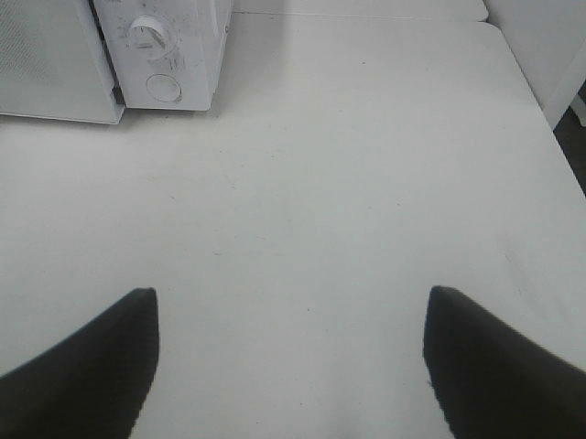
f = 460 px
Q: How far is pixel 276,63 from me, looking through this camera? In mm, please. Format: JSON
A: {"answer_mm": 610}
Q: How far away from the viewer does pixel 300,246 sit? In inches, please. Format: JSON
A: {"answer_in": 16.8}
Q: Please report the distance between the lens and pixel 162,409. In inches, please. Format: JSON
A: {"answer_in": 13.2}
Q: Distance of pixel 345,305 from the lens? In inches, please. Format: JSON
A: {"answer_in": 15.4}
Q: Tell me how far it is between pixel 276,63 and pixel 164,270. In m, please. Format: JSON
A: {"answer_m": 0.331}
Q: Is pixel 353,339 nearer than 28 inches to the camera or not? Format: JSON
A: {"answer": true}
